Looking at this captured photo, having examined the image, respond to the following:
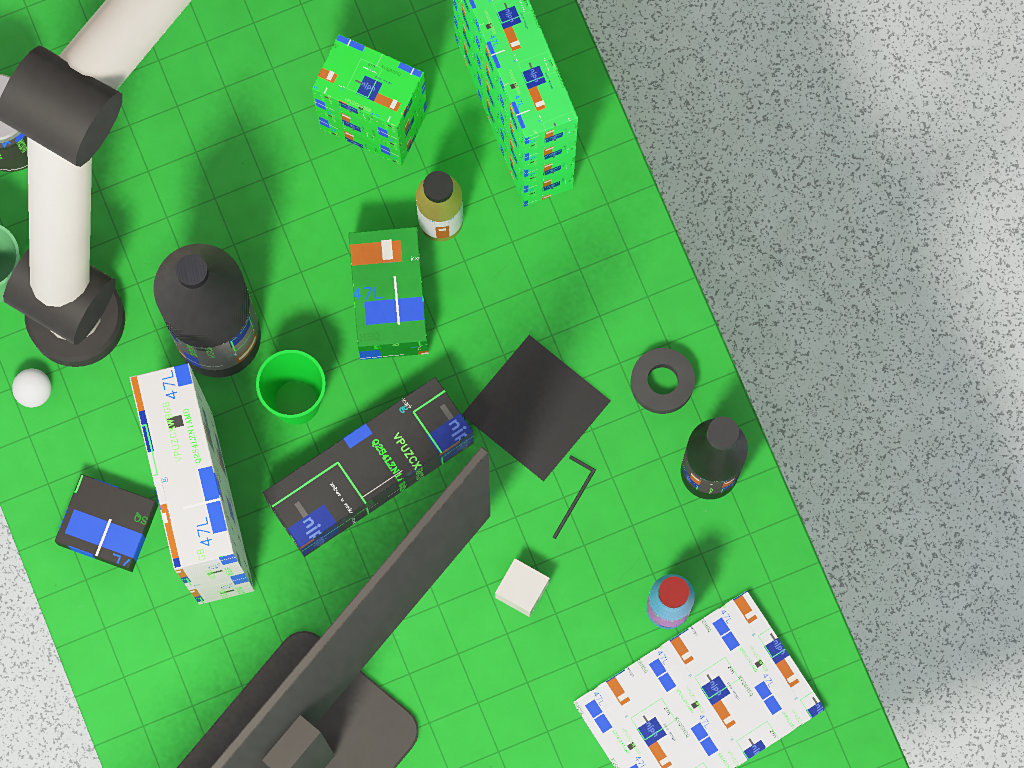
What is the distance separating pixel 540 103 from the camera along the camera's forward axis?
3.318 metres

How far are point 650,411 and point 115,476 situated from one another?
55.5 cm

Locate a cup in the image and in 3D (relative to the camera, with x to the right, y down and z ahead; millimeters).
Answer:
(291, 386), at (-228, 3, 3546)

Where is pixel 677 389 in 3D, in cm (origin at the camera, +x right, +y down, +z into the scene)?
(17.0, 0.6, 353.0)

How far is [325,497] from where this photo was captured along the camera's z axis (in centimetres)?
345.5

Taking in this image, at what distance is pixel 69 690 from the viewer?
13.633 ft

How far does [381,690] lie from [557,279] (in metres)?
0.465

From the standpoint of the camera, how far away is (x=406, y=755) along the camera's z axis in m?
3.479

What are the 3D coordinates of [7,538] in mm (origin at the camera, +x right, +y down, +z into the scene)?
(-615, 188, 4190)

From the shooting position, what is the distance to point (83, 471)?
3.533 metres

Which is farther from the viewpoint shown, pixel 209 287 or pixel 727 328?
pixel 727 328

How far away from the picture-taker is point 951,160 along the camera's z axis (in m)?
4.281

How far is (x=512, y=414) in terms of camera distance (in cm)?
354.2

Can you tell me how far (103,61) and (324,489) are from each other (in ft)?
1.948

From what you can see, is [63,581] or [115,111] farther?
[63,581]

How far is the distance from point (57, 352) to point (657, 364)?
61.6 centimetres

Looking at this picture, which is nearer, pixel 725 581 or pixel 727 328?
pixel 725 581

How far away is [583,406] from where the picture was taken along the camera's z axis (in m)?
3.544
